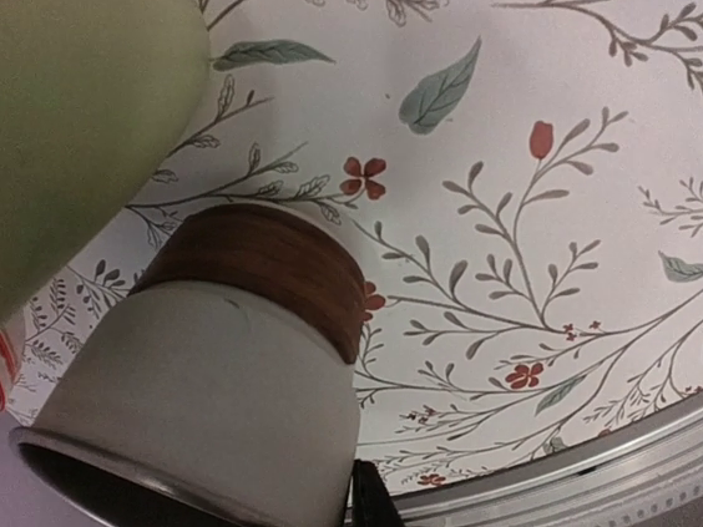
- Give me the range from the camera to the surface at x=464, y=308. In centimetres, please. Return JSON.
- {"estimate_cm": 14.6}
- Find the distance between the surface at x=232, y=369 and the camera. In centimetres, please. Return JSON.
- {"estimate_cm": 6.8}
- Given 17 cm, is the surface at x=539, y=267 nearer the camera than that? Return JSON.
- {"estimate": true}
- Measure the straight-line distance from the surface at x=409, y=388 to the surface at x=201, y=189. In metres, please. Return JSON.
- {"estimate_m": 0.113}
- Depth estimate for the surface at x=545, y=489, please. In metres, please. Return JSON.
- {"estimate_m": 0.207}
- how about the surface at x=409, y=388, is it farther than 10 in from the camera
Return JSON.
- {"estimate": false}
